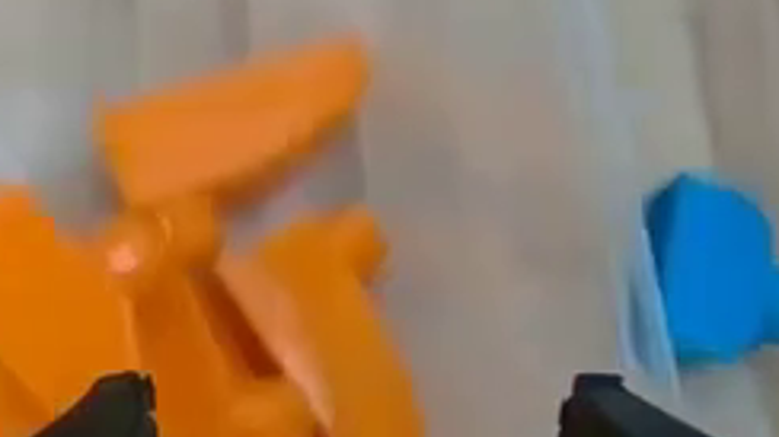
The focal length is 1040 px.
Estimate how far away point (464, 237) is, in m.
0.381
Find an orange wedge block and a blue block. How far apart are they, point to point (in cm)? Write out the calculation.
Orange wedge block: at (298, 291), depth ≈ 33.0 cm
Blue block: at (739, 298), depth ≈ 35.3 cm
Gap in the image plane ≈ 15.2 cm
Depth gap = 35.3 - 33.0 = 2.3 cm
Total distance = sqrt(gap in the image plane^2 + depth gap^2) = sqrt(15.2^2 + 2.3^2) = 15.4 cm
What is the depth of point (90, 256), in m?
0.311
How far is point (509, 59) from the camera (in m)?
0.405
